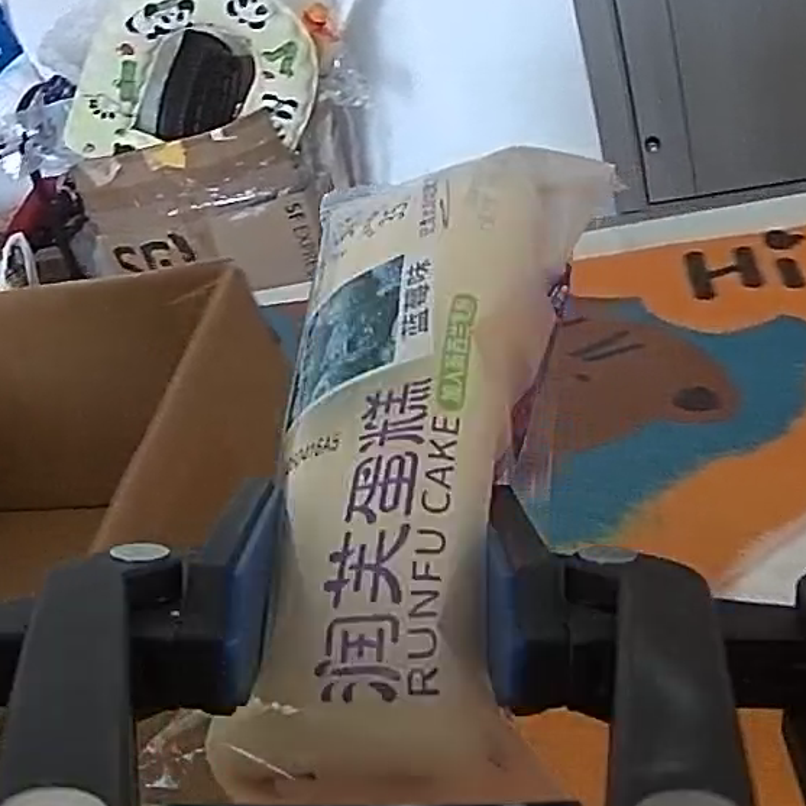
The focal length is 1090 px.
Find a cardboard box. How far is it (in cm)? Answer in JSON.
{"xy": [240, 198], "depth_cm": 171.9}
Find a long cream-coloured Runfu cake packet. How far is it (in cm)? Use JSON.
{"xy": [442, 277], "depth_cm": 14.5}
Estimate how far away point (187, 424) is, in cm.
27.8
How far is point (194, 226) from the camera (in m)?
1.753
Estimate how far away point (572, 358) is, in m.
0.421
